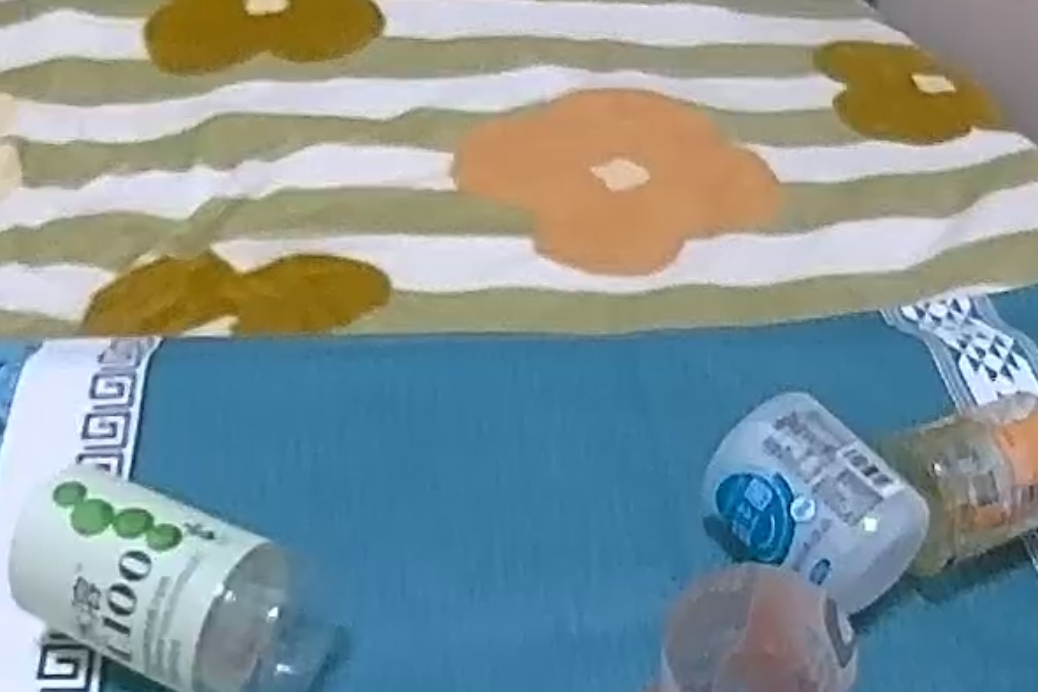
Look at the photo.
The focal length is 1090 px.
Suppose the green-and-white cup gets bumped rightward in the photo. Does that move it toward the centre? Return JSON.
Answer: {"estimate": "yes"}
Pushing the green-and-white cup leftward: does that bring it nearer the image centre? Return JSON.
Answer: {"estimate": "no"}
